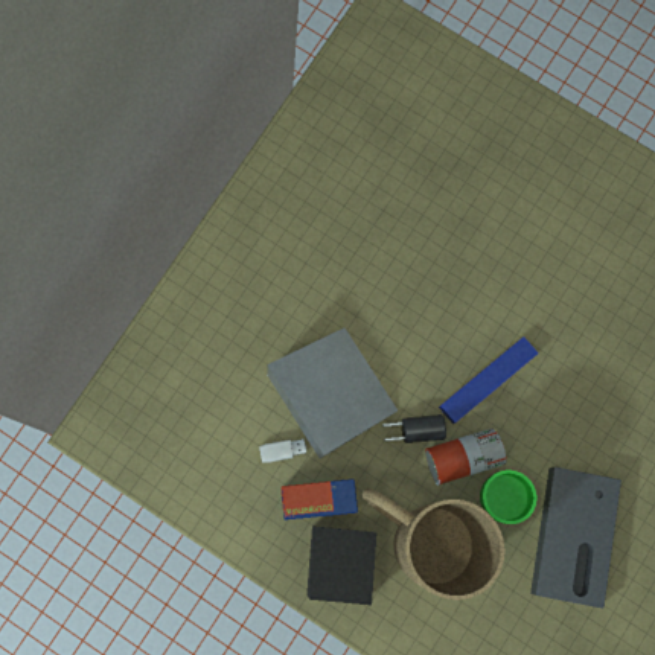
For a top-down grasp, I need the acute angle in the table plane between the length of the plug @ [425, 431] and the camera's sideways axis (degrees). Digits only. 6
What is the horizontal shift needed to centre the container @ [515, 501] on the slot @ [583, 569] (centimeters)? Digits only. 8.6
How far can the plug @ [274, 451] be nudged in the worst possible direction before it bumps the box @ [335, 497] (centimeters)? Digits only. 2.4
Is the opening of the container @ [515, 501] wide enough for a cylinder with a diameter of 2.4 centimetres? yes
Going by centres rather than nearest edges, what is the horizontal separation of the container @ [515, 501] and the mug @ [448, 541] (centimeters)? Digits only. 7.5
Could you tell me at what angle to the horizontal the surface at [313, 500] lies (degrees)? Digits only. 0
